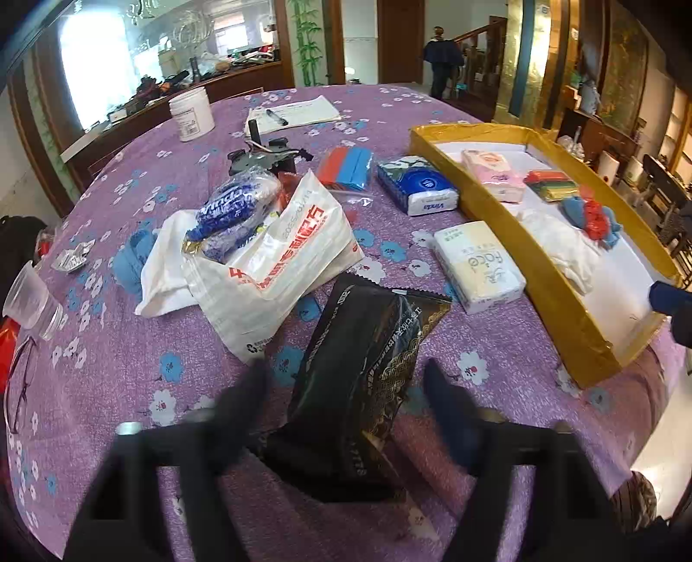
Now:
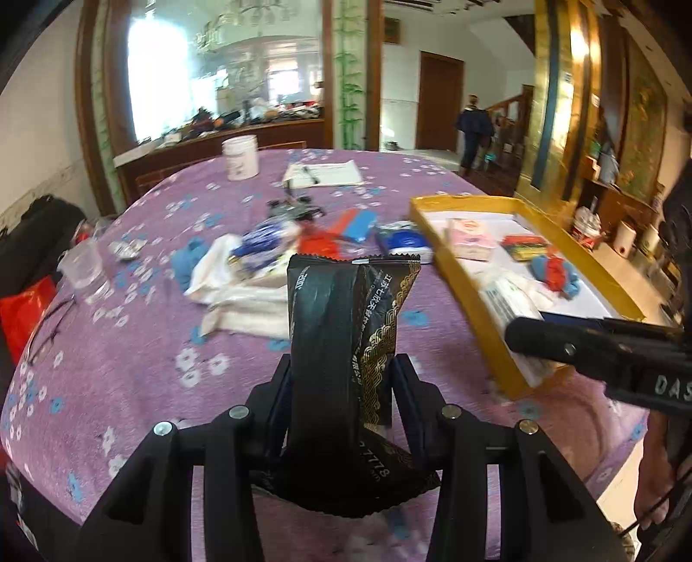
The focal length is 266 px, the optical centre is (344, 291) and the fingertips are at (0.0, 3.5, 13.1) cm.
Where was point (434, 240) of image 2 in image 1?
[461, 178]
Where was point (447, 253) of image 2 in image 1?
[482, 195]
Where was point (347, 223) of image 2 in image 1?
[338, 166]
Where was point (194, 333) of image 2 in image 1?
[163, 364]
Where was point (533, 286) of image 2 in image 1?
[579, 237]
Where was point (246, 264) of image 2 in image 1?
[211, 250]
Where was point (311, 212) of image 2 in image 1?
[289, 157]
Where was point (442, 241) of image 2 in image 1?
[473, 179]
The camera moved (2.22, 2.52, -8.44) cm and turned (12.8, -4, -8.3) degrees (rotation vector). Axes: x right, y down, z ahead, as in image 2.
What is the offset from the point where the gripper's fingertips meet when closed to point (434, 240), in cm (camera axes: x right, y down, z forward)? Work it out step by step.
Same point in image 1: (461, 178)
Lens distortion: too large to triangulate
Estimated depth ~ 30.1 cm
Right of the camera ~ 10.7 cm
Down from the camera ~ -6.1 cm
Offset = (right, down, depth) - fingertips = (10.7, -6.1, 30.1) - (0.0, 3.5, 13.1) = (10.7, -9.6, 17.0) cm
Between the fingers? no
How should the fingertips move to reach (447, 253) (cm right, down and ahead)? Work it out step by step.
Same point in image 1: (482, 195)
Lens distortion: too large to triangulate
Estimated depth ~ 27.1 cm
Right of the camera ~ 11.1 cm
Down from the camera ~ -4.1 cm
Offset = (right, down, depth) - fingertips = (11.1, -4.1, 27.1) - (0.0, 3.5, 13.1) = (11.1, -7.6, 14.0) cm
Between the fingers? no
